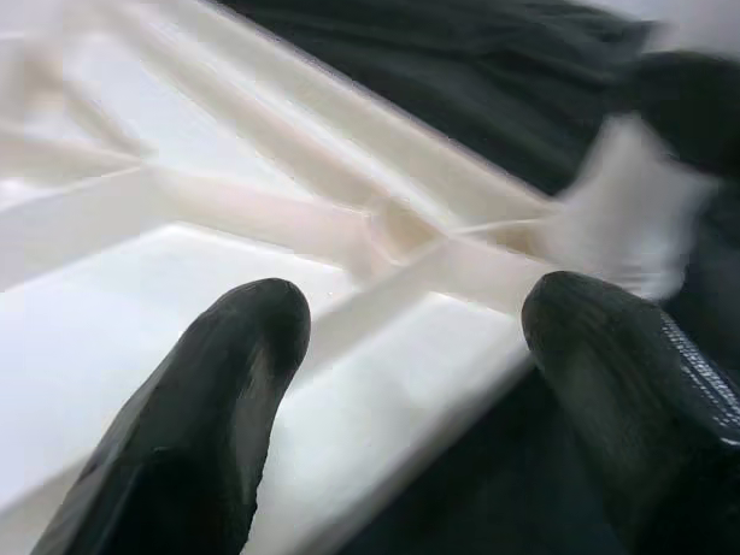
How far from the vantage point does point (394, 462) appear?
15.1 centimetres

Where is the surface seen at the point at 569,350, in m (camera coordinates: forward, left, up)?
(0.082, -0.033, -0.012)

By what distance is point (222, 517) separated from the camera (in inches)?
2.47

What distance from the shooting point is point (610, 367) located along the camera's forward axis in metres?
0.070

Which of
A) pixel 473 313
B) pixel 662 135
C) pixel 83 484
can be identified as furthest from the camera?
pixel 473 313

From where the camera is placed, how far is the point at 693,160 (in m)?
0.137

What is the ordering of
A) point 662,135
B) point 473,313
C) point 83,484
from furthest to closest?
point 473,313 > point 662,135 > point 83,484

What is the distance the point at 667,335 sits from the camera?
67 millimetres

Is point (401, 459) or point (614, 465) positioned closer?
point (614, 465)

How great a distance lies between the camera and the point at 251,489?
72 millimetres

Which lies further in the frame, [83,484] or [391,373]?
[391,373]

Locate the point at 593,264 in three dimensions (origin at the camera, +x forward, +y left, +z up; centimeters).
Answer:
(18.3, -8.3, 0.5)

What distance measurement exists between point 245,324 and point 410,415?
0.099m

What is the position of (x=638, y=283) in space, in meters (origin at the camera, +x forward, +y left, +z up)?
(0.184, -0.101, -0.002)

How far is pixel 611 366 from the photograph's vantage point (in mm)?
70

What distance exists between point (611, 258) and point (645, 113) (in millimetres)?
57

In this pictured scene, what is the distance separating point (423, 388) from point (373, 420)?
22 mm

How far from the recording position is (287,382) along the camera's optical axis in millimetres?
94

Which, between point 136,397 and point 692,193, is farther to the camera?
point 692,193

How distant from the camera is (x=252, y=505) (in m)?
0.074

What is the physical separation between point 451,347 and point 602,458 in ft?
0.375

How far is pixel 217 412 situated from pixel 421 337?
13.1cm

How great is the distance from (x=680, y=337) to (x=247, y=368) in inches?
2.36
